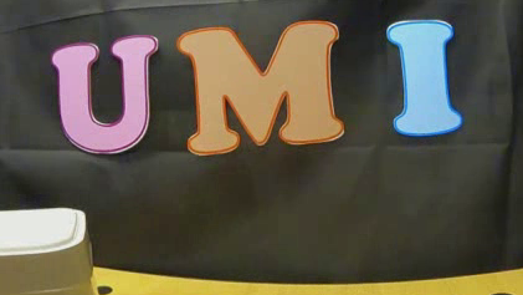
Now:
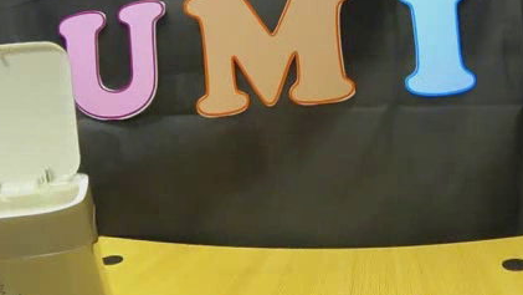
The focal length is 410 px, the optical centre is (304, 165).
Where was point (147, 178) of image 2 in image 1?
[138, 214]
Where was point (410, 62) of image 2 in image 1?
[398, 103]
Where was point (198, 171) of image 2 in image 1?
[188, 206]
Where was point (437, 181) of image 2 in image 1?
[424, 218]
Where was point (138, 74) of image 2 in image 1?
[130, 108]
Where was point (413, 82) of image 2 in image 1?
[400, 123]
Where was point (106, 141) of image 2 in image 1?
[97, 175]
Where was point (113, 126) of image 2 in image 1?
[104, 160]
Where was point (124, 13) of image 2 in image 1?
[118, 47]
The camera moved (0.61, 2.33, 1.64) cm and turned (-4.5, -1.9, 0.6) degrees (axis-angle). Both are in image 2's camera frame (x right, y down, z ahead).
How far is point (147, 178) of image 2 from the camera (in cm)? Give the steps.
Match in image 1: (138, 214)
Lens distortion: too large to triangulate
Depth ≈ 93.4 cm
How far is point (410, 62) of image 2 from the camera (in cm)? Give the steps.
Match in image 1: (398, 103)
Lens distortion: too large to triangulate
Depth ≈ 87.3 cm
